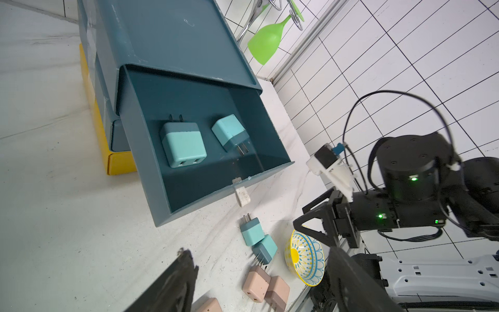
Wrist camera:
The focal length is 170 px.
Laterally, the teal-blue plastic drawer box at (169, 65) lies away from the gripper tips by 3 inches to the left.
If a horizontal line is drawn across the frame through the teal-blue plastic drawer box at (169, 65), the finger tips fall below it.
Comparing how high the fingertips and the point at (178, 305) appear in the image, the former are higher.
